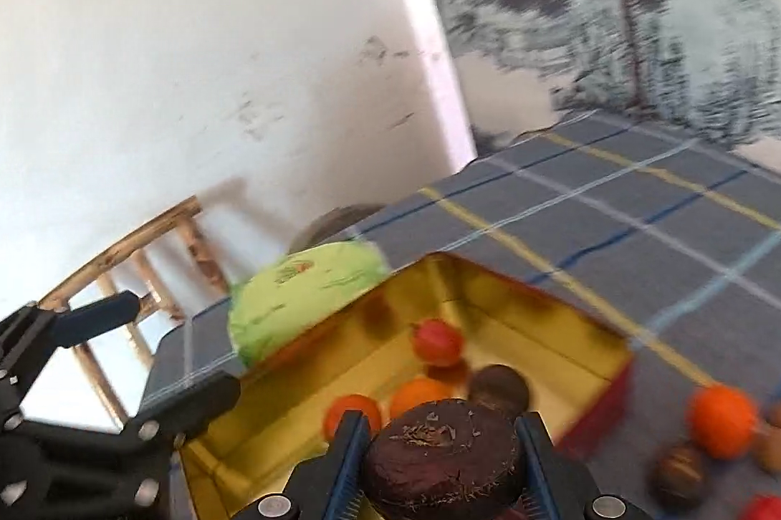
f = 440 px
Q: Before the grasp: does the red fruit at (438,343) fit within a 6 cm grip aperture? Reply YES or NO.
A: YES
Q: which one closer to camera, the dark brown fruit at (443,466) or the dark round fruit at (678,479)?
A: The dark brown fruit
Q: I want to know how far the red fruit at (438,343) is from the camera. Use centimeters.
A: 28.8 cm
